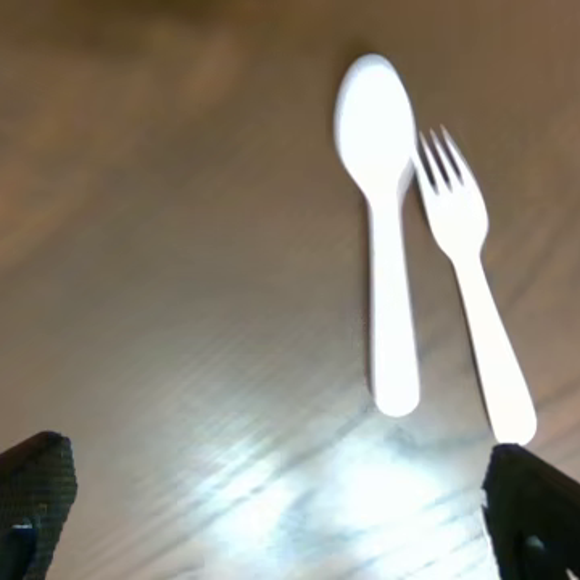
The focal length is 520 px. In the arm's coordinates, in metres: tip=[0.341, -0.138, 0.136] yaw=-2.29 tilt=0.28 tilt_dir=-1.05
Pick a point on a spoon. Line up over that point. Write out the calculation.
Spoon: pixel (374, 128)
Where the gripper would land: (247, 310)
Gap right in the picture: about 0.054 m
Gap up in the picture: about 0.081 m
Picture right, in the arm's axes = (cos(yaw), sin(yaw)) = (cos(-2.29), sin(-2.29)) = (-0.659, -0.752)
Picture up, in the arm's axes = (-sin(yaw), cos(yaw)) = (0.752, -0.659)
Move = gap right * picture right + gap up * picture up = 0.054 * (-0.659, -0.752) + 0.081 * (0.752, -0.659) = (0.025, -0.094) m
New position = tip + move = (0.341, -0.138) + (0.025, -0.094) = (0.366, -0.232) m
Length of the move = sqrt(0.025^2 + (-0.094)^2) = 0.097 m
Already lined up (within 0.02 m)? 0.097 >= 0.02, so no
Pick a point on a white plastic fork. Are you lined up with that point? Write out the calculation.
White plastic fork: pixel (450, 192)
Where the gripper would land: (247, 310)
Gap right in the picture: about 0.090 m
Gap up in the picture: about 0.054 m
Picture right, in the arm's axes = (cos(yaw), sin(yaw)) = (cos(-2.29), sin(-2.29)) = (-0.659, -0.752)
Picture up, in the arm's axes = (-sin(yaw), cos(yaw)) = (0.752, -0.659)
Move = gap right * picture right + gap up * picture up = 0.090 * (-0.659, -0.752) + 0.054 * (0.752, -0.659) = (-0.019, -0.103) m
New position = tip + move = (0.341, -0.138) + (-0.019, -0.103) = (0.322, -0.241) m
Length of the move = sqrt((-0.019)^2 + (-0.103)^2) = 0.105 m
Lined up (within 0.02 m)? 0.105 >= 0.02, so no
